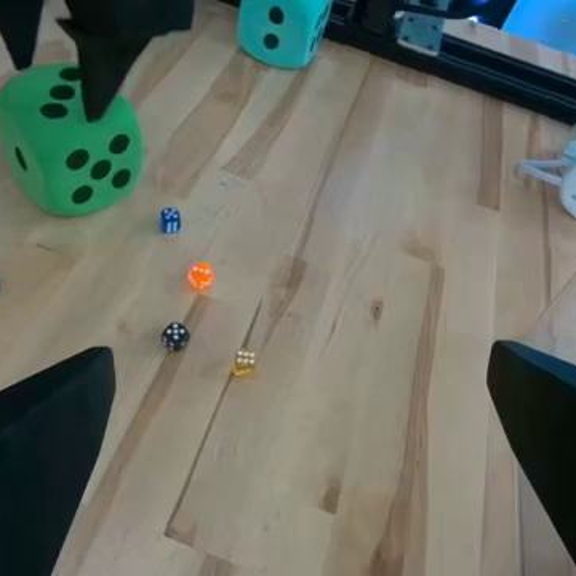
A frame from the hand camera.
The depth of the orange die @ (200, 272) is 37 cm.
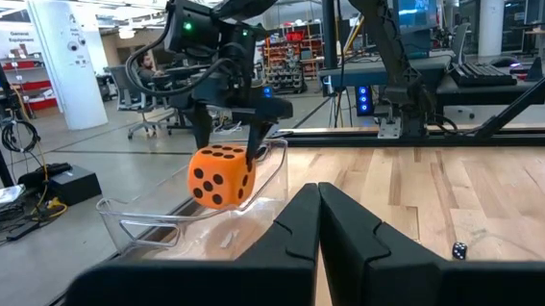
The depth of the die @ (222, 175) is 46 cm.
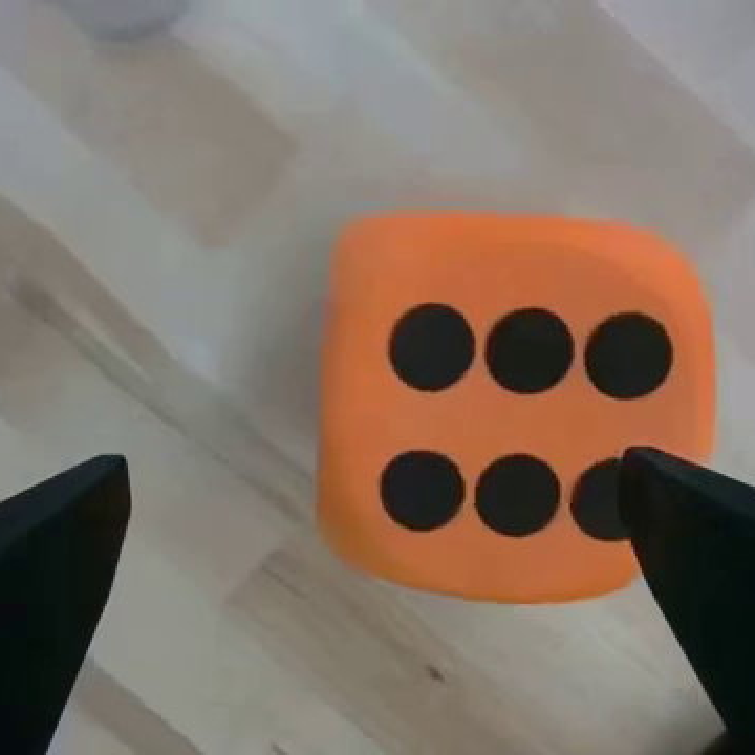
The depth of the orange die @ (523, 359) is 13 cm.
